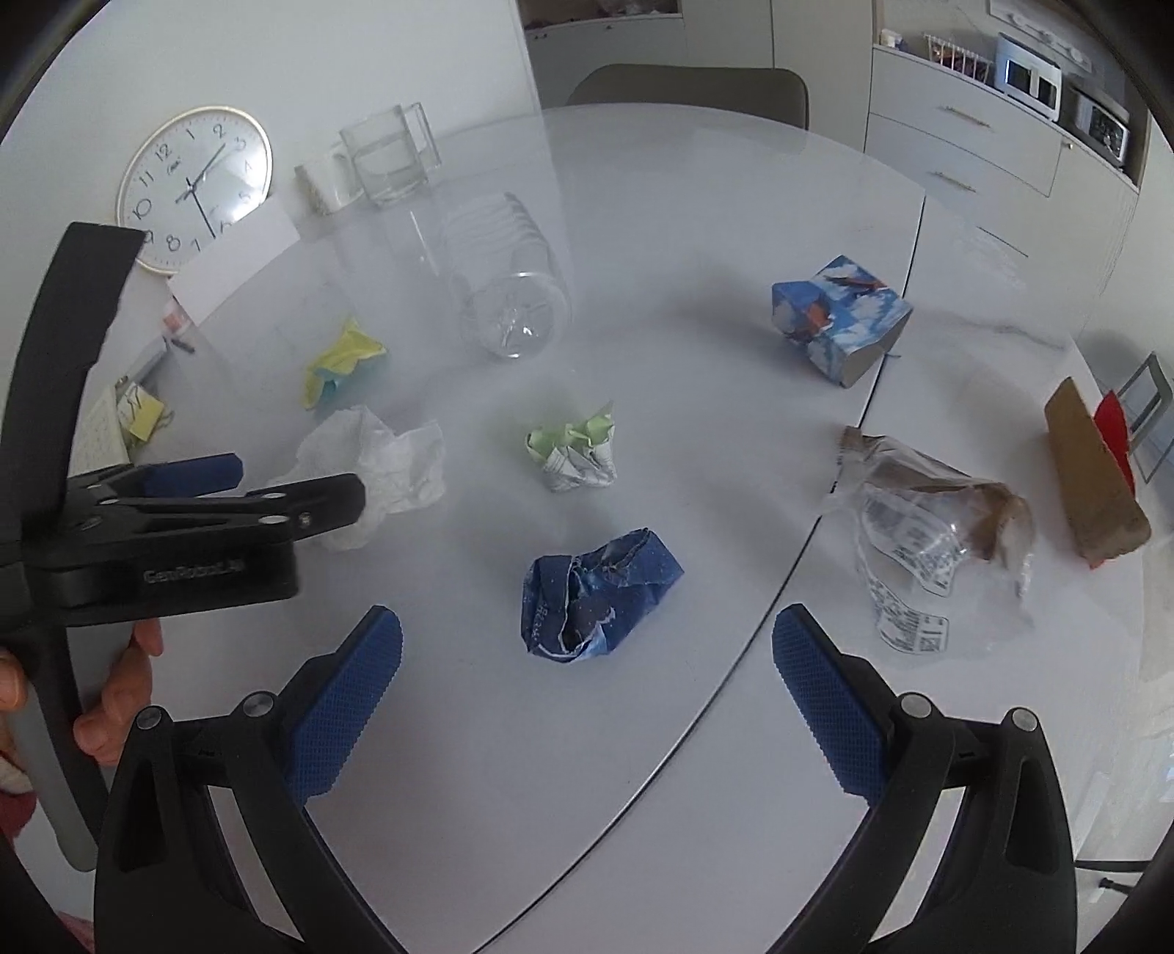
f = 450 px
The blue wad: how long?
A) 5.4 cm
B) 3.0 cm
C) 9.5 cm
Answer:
A)
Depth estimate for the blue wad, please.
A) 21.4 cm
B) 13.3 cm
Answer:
B)
